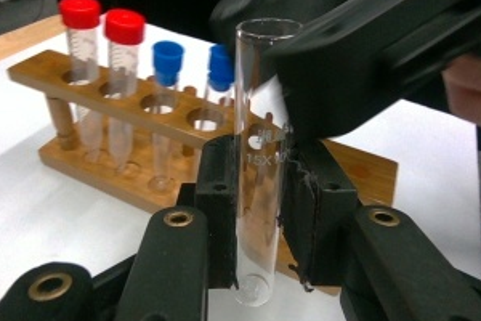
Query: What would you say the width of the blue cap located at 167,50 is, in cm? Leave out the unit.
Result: 1.5
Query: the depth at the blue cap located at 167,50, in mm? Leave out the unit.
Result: 180
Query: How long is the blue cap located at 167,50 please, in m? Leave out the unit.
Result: 0.023
